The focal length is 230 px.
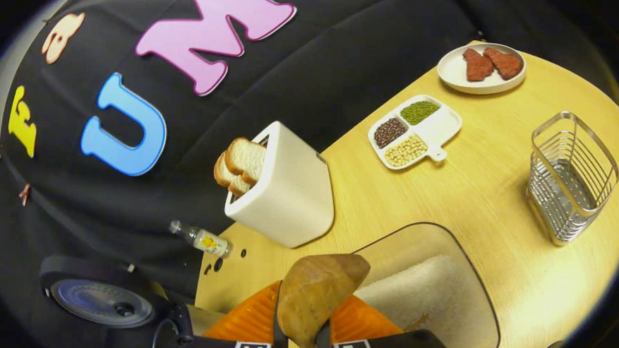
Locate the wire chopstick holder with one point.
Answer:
(573, 178)

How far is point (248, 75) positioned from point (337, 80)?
22.5cm

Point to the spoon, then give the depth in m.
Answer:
(315, 294), 0.084 m

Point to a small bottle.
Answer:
(199, 238)

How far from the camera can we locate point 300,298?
0.08 metres

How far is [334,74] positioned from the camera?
0.53 metres

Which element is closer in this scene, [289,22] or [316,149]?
[289,22]

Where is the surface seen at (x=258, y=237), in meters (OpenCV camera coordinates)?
(-0.126, 0.179, 0.532)

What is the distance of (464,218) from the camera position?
8.95 inches

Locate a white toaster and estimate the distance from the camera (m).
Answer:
(284, 192), 0.313 m

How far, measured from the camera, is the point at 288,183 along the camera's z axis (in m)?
0.32

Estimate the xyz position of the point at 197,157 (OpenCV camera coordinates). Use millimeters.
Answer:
(-311, -55, 579)

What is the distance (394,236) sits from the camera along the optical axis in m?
0.28

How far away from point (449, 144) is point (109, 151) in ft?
2.81

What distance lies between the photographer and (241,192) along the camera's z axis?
34.3cm

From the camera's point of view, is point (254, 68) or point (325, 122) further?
point (325, 122)

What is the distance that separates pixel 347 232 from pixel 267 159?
18.4cm

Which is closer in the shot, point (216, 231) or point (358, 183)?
point (358, 183)

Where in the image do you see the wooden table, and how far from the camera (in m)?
(481, 206), 0.218 m

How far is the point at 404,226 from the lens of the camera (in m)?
0.28

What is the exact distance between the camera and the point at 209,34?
1.360ft

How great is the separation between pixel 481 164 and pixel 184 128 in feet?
2.13
